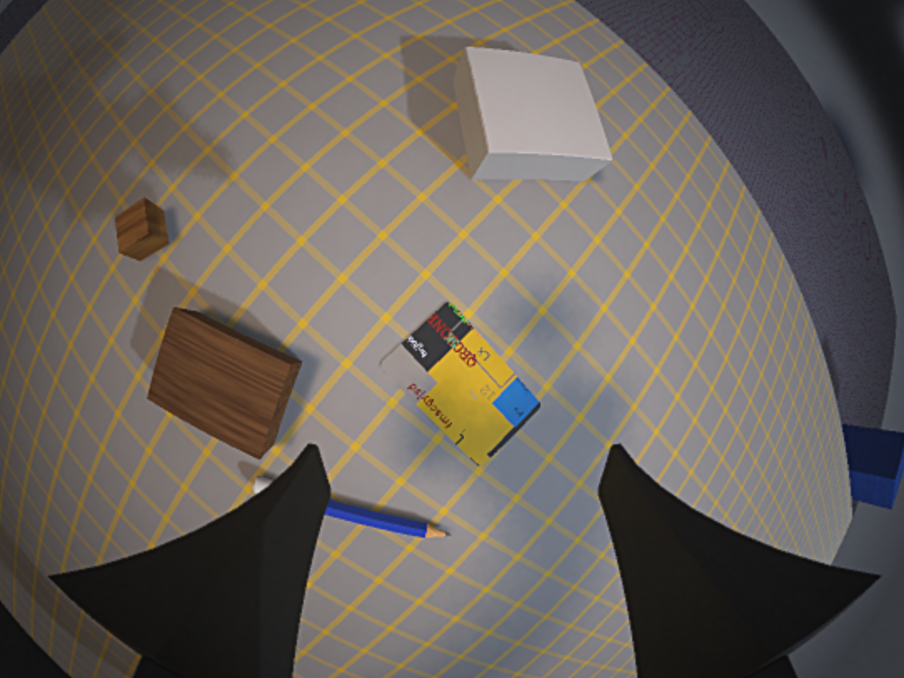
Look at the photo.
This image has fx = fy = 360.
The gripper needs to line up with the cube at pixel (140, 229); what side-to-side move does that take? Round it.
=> 18 cm left
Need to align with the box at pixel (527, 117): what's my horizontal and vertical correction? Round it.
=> 4 cm right, 11 cm up
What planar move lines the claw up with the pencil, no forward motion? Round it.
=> 5 cm left, 10 cm down
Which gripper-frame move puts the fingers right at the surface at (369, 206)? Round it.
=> 5 cm left, 6 cm up, 15 cm forward
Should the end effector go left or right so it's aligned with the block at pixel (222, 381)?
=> Left
